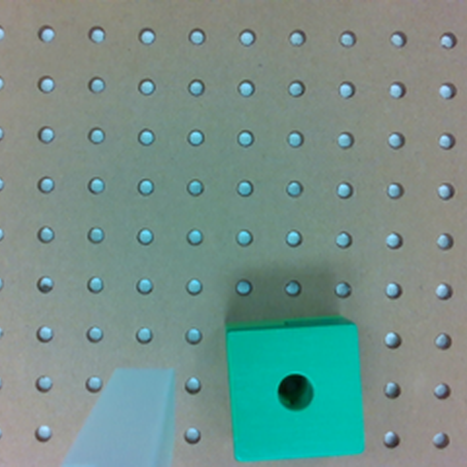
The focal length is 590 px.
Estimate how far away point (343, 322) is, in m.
0.363
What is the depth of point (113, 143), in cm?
38.5
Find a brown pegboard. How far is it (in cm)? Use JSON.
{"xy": [322, 63], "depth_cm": 38.7}
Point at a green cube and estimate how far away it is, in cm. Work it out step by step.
Pixel: (294, 368)
Endpoints: (229, 393), (361, 384)
Span in pixels = √((361 − 229)² + (393 − 384)²) = 132 px
Physical span ≈ 7.7 cm
Depth = focal length × physical span ÷ span in pixels = 590 × 7.7 ÷ 132 = 34.4 cm
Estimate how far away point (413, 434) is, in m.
0.390
